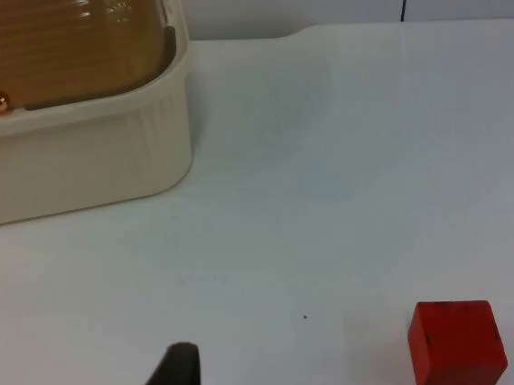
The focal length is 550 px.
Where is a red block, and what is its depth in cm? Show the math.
Location: (458, 347)
Endpoints: (409, 349), (503, 347)
Apparent span = sqrt((503 - 409)^2 + (349 - 347)^2) = 94 px
True span: about 6.5 cm
Distance = focal length * true span / apparent span = 550 * 6.5 / 94 = 38.0 cm
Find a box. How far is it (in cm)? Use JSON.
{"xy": [63, 171], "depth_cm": 50.0}
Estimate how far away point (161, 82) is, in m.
0.449
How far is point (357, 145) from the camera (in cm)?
57.3
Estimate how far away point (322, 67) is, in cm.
67.0
